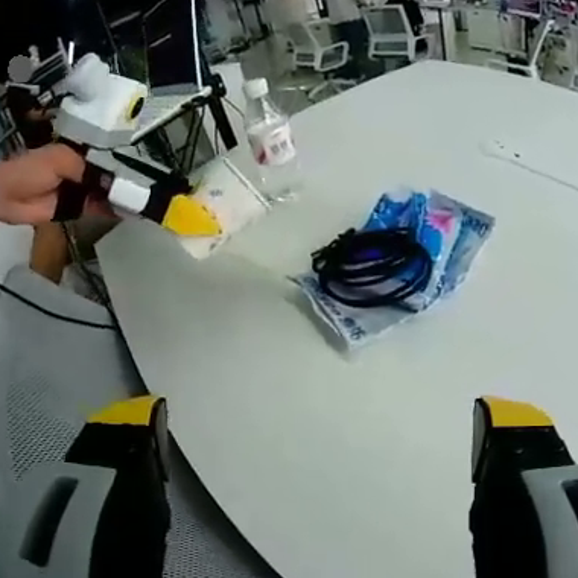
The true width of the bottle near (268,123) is 5cm.
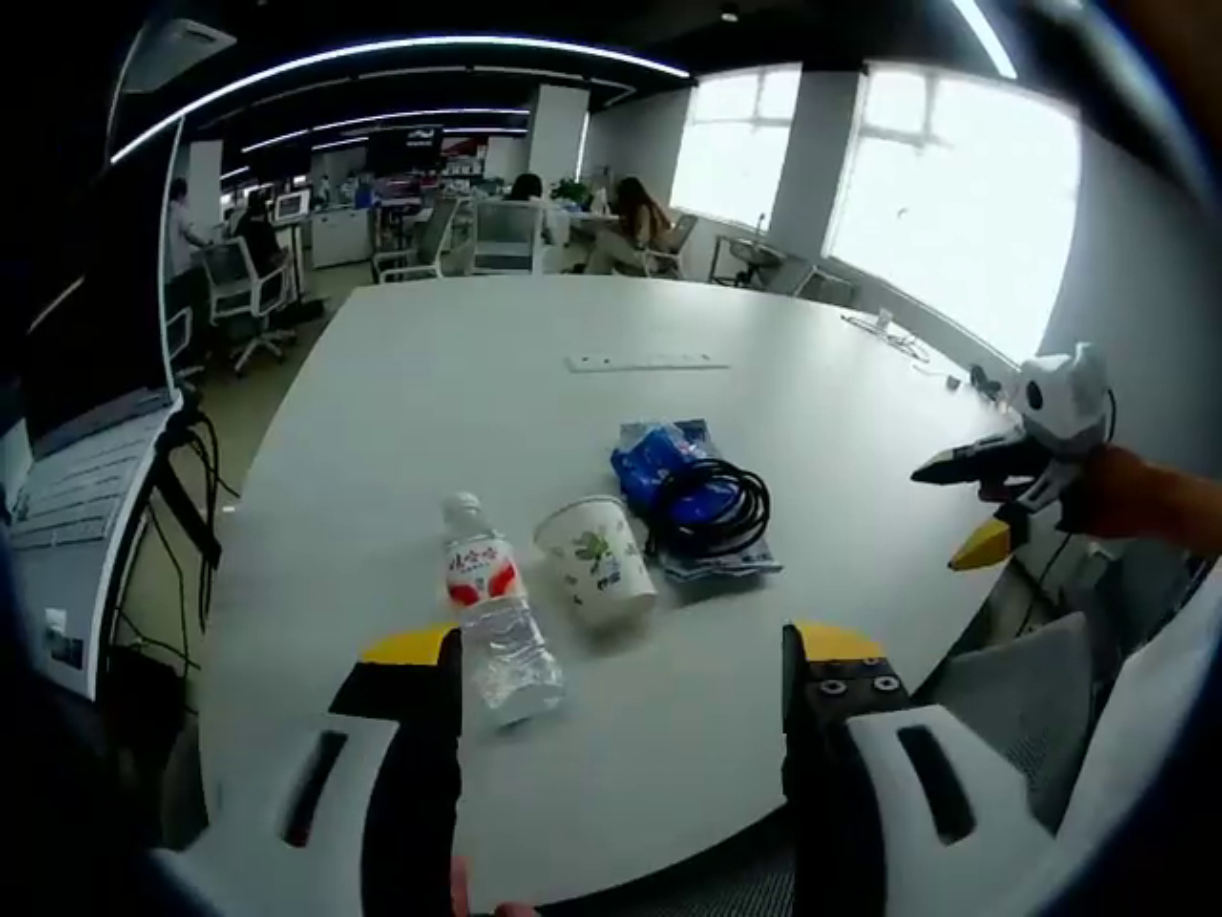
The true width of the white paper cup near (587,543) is 6cm.
